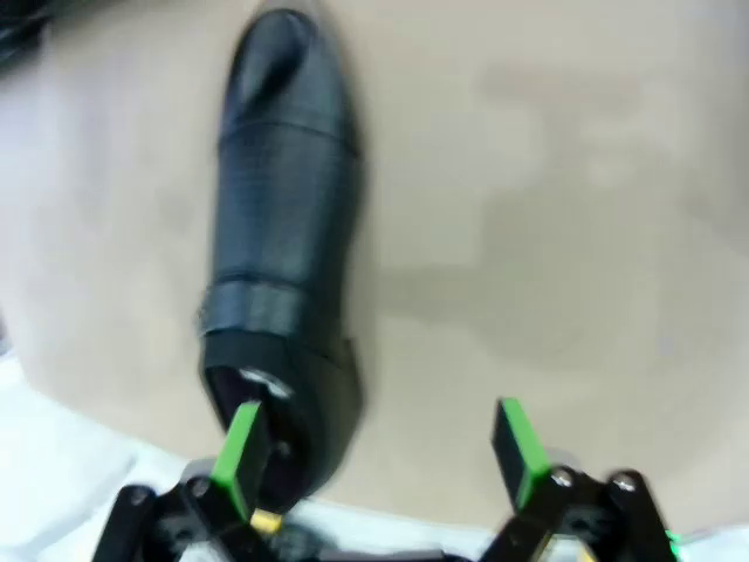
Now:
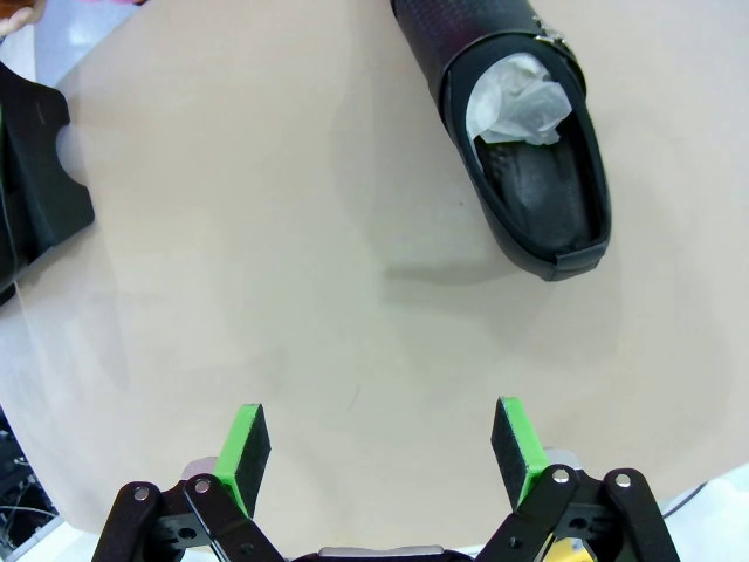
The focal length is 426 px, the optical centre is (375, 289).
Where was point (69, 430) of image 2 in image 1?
[63, 273]
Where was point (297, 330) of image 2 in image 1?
[519, 231]
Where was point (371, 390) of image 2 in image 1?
[576, 338]
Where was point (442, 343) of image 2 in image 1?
[680, 311]
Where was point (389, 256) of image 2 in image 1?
[675, 188]
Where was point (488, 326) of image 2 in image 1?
[726, 309]
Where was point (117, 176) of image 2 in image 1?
out of view
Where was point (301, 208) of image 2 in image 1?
[594, 78]
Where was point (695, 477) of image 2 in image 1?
out of view
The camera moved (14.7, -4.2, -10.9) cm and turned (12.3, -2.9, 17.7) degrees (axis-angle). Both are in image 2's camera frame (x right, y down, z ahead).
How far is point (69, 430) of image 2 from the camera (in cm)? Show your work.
Match in image 1: (63, 273)
Lens distortion: too large to triangulate
Depth by eye: about 46.5 cm
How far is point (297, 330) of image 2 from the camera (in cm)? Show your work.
Match in image 1: (519, 231)
Lens distortion: small
Corrected for the turn = (519, 231) rotated by (-12.3, 2.9, -17.7) degrees = (530, 277)
Shift in x = 530 - 297 = 233 px
Pixels from centre = 530 - 375 = 155 px
Depth = (focal length * move right - pixels from centre * move ahead) / shift = (426 * 14.7 - 155 * (-10.9)) / 233 = (6262.2 - (-1689.5)) / 233 = 7951.7 / 233 = 34.1 cm
